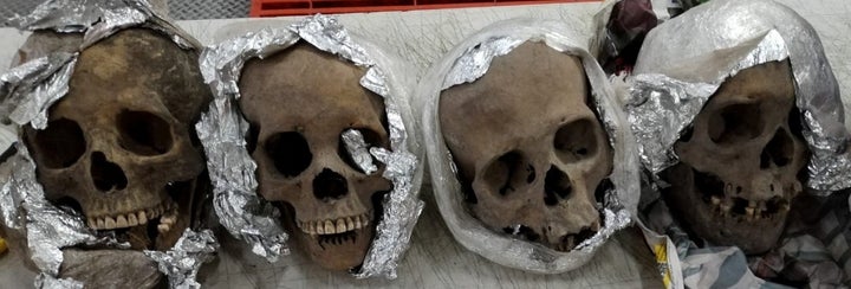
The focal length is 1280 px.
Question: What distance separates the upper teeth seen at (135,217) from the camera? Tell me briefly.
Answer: Depth: 1.056 m.

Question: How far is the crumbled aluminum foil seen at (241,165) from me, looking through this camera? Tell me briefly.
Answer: About 1.061 m.

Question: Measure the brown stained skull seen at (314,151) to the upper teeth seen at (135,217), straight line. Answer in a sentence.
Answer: I'd say 0.159 m.

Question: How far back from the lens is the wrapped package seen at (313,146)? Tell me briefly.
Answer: Estimated at 1.048 m.

